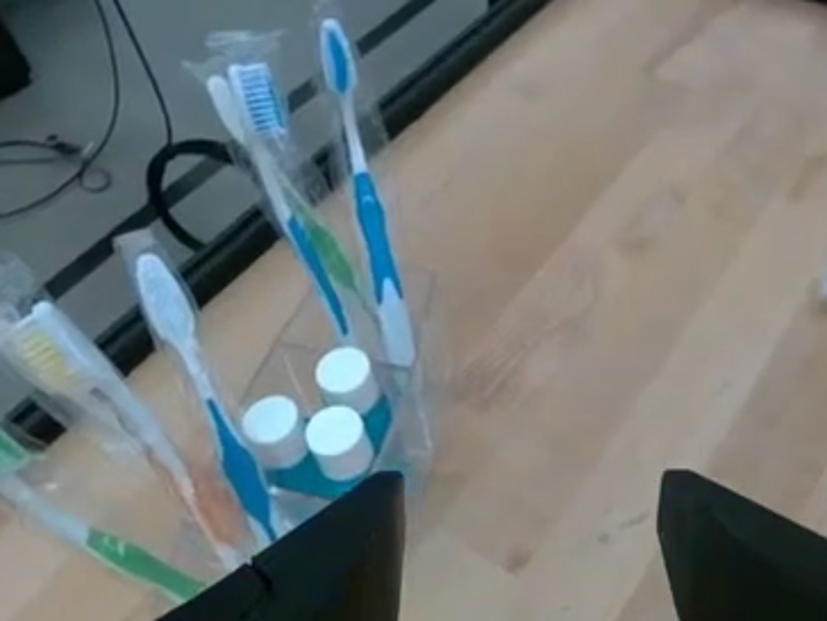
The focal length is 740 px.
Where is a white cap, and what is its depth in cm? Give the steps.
Position in the image: (346, 369)
Edges: (322, 394), (371, 370)
Apparent size = sqrt((371 - 322)^2 + (394 - 370)^2) = 55 px
Physical size ≈ 2.2 cm
Depth = focal length * physical size / apparent size = 740 * 2.2 / 55 = 29.6 cm
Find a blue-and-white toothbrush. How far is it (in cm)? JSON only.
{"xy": [244, 101], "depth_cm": 27.6}
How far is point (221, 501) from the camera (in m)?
0.280
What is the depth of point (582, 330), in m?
0.418
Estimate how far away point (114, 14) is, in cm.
237.5
